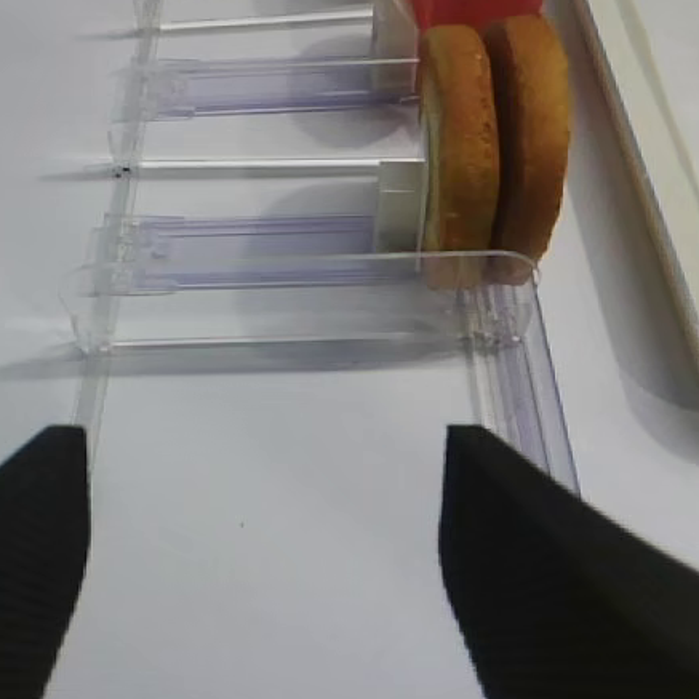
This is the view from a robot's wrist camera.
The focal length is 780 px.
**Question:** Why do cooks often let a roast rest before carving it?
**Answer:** Resting helps the meat hold on to its juices when it is cut.

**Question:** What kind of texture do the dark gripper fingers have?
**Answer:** The dark gripper fingers have fine ridges on them.

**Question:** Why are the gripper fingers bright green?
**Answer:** They aren't green; they're black.

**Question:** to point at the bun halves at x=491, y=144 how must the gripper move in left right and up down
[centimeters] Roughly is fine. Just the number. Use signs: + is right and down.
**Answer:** [8, -2]

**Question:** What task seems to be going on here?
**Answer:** Handling round bread-like items in a clear rack

